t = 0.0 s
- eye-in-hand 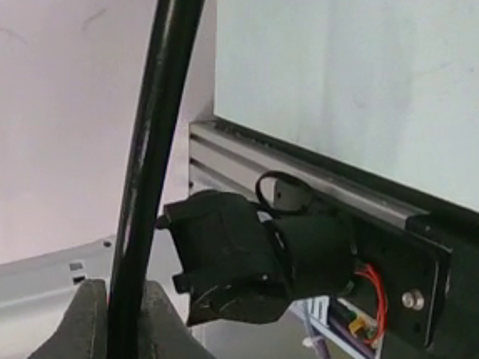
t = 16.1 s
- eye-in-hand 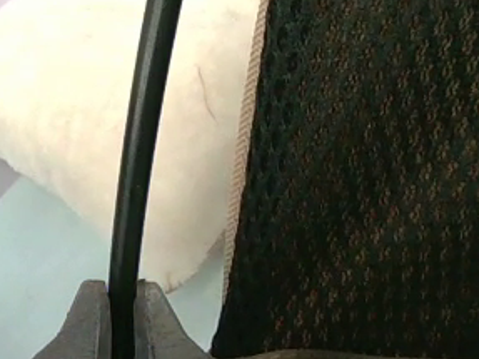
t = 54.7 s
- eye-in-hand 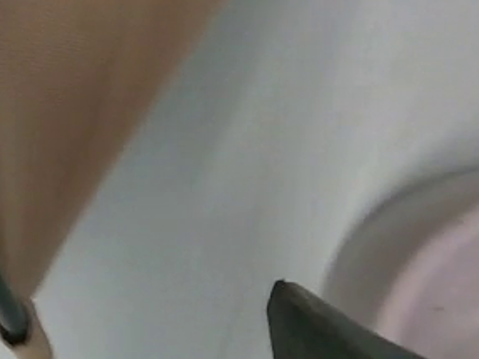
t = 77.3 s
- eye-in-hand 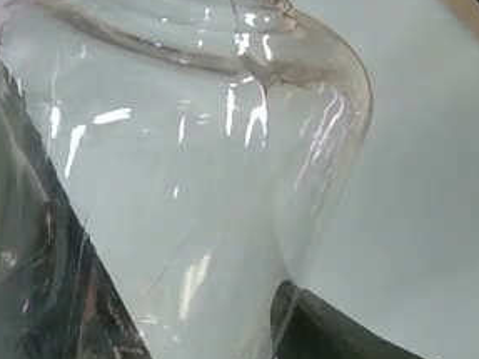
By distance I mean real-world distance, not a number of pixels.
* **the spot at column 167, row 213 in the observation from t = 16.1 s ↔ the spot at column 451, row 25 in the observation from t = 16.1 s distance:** 0.289 meters
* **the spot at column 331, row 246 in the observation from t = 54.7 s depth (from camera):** 0.277 meters
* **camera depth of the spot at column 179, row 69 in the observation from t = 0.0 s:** 0.100 meters
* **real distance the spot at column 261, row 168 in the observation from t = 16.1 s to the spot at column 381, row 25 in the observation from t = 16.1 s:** 0.036 meters
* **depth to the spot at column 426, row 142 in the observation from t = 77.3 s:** 0.413 meters
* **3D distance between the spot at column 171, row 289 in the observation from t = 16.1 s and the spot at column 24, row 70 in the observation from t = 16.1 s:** 0.216 meters
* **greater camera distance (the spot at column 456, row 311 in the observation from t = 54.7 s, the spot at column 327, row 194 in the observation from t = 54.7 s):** The spot at column 327, row 194 in the observation from t = 54.7 s
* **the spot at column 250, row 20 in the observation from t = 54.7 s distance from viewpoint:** 0.298 meters
